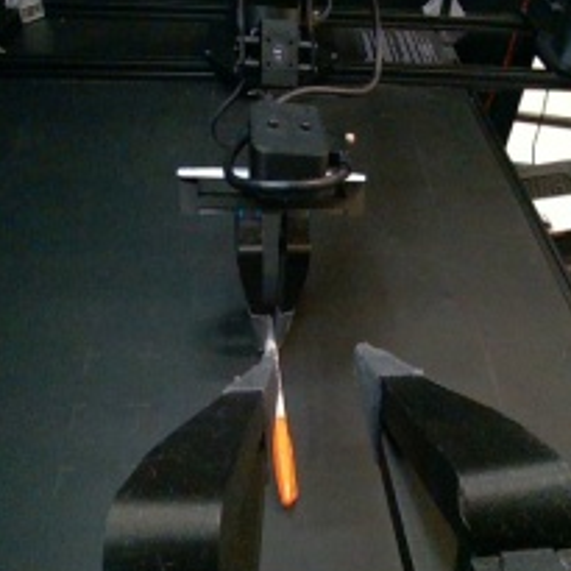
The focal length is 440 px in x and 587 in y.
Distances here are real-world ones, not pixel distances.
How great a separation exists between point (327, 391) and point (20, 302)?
0.301 m

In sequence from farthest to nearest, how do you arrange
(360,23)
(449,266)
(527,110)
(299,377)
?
1. (527,110)
2. (360,23)
3. (449,266)
4. (299,377)

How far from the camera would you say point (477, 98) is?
2.251 feet

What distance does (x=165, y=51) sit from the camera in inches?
28.82

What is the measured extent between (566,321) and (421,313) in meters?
0.153

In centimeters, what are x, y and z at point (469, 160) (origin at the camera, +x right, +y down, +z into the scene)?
(25.2, -12.9, 58.7)

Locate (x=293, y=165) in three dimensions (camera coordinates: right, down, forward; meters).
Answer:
(0.006, -0.060, 0.294)

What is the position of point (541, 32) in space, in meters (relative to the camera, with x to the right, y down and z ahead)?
(0.465, -0.345, 0.771)

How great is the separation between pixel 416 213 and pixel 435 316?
0.411 ft

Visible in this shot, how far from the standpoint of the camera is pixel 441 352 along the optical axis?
0.408 m

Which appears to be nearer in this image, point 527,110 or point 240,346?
point 240,346

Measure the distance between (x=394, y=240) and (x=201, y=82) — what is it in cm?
36.9

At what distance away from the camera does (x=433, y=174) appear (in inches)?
22.31

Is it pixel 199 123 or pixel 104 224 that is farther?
pixel 199 123

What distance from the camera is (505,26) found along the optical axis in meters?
0.821

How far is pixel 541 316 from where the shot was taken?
1.430 feet

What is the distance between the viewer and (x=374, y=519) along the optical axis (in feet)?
1.052

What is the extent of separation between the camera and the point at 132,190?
529mm

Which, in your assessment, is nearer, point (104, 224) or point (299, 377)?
point (299, 377)

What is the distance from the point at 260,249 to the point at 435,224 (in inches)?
10.35

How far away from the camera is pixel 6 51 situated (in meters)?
0.690

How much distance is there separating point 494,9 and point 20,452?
0.941 meters

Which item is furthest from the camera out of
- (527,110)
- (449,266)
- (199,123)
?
(527,110)
